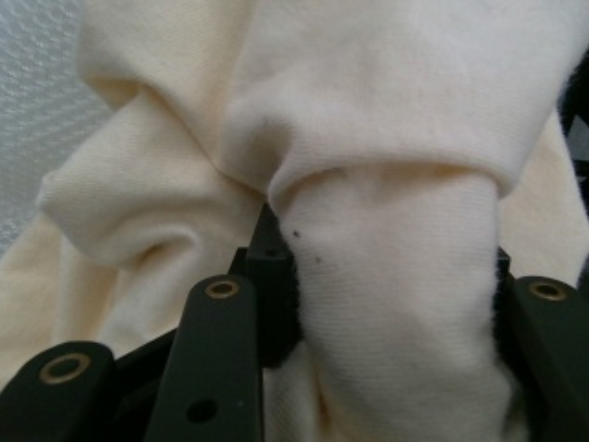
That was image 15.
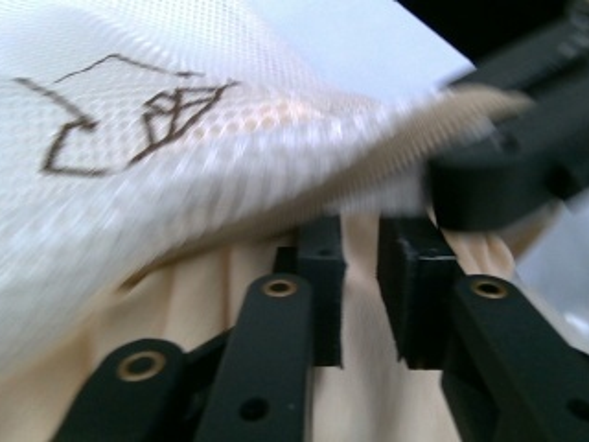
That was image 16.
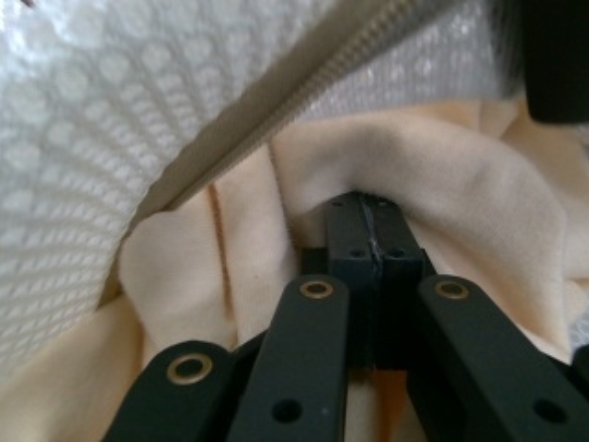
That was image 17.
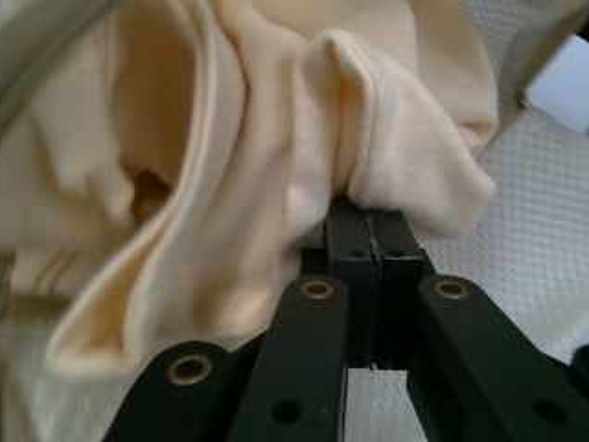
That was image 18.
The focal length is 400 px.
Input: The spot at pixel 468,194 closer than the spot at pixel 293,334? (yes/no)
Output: no
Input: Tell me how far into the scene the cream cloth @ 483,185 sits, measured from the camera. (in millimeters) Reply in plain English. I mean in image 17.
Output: Approximately 105 millimetres.
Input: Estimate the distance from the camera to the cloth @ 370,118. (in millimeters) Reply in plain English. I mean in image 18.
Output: That's 94 millimetres.
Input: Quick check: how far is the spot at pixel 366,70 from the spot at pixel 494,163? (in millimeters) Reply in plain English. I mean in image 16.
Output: The distance is about 220 millimetres.
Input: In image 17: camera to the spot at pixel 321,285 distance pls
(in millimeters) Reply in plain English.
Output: It's 76 millimetres away.
